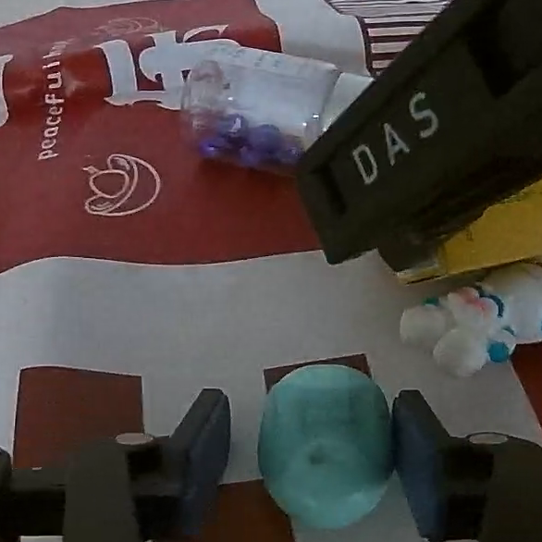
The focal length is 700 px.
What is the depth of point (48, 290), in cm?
19.4
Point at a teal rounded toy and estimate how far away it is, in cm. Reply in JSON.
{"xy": [326, 455], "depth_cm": 13.4}
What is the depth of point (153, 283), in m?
0.20
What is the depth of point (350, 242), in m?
0.12
